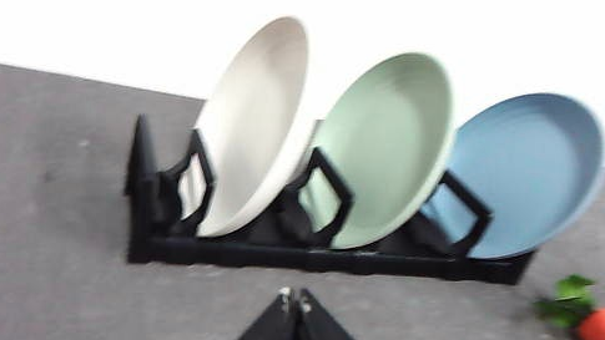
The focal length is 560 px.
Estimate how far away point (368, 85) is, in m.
0.564
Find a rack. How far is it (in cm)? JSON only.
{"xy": [262, 253], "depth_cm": 49.0}
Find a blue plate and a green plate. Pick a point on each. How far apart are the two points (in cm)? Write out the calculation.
Blue plate: at (535, 172), depth ≈ 58.1 cm
Green plate: at (384, 150), depth ≈ 54.6 cm
Difference across the image ≈ 16.1 cm
Depth difference = 58.1 − 54.6 = 3.5 cm
Total distance = √(difference across the image² + depth difference²) = √(16.1² + 3.5²) = 16.5 cm
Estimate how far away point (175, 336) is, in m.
0.394
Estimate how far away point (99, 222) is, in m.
0.486
